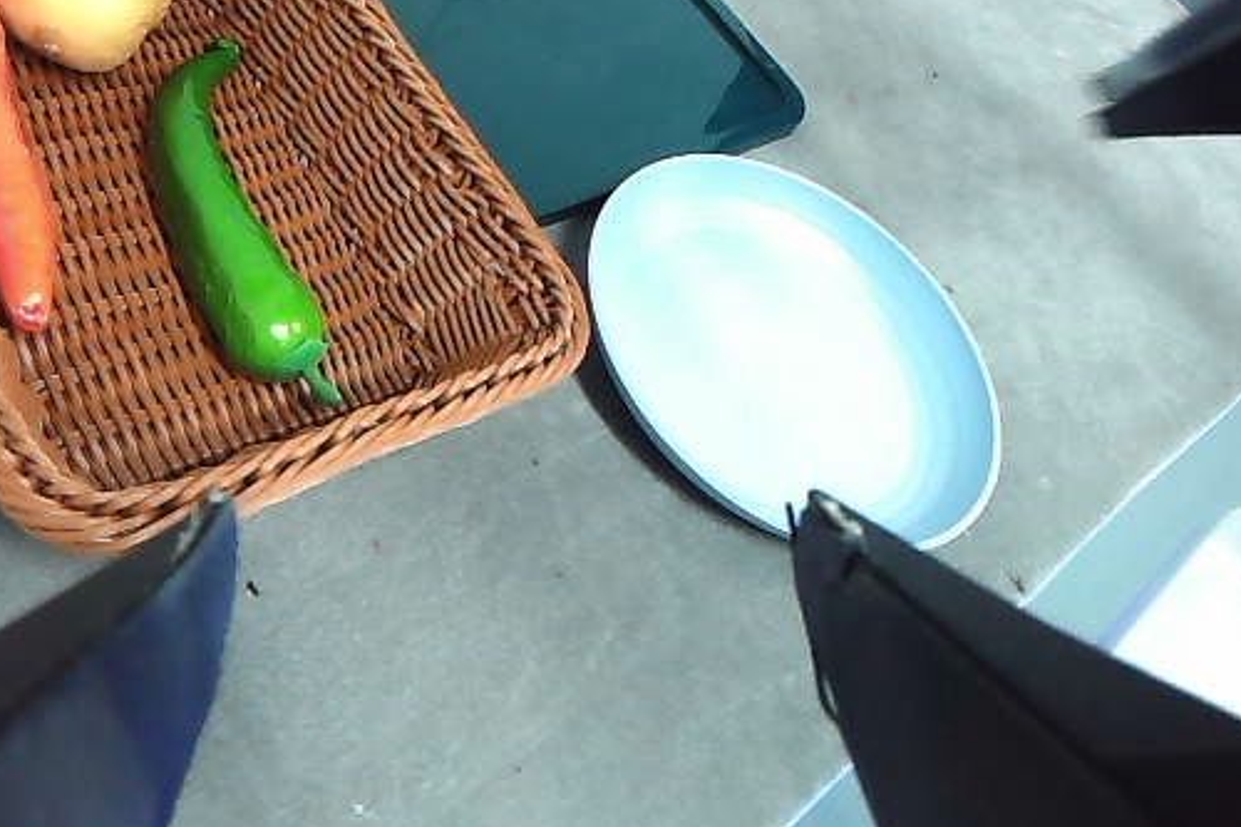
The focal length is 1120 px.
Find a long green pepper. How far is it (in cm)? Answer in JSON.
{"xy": [232, 239], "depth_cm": 36.6}
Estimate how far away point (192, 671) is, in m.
0.113
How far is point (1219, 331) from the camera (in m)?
0.658
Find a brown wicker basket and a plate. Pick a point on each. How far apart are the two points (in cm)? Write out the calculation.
Brown wicker basket: at (455, 331), depth ≈ 40.2 cm
Plate: at (800, 341), depth ≈ 50.8 cm
Difference in the image plane ≈ 15.0 cm
Depth difference = 50.8 - 40.2 = 10.6 cm
Distance = √(difference in the image plane² + depth difference²) = √(15.0² + 10.6²) = 18.4 cm
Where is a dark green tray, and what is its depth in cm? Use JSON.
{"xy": [577, 55], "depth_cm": 56.2}
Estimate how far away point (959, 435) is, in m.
0.492
